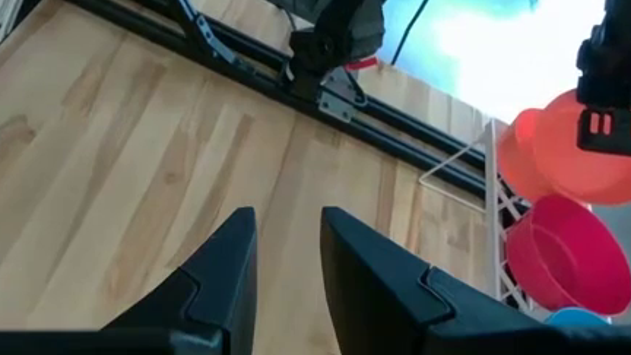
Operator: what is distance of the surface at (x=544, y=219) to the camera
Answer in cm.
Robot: 53.2 cm
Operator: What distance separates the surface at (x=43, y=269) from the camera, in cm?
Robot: 43.1 cm
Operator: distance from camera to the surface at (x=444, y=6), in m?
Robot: 2.785 m
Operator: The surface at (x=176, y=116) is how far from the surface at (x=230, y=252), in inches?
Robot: 21.0 in
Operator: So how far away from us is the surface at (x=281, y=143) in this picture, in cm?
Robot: 63.7 cm
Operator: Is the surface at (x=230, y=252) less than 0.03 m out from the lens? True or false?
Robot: False
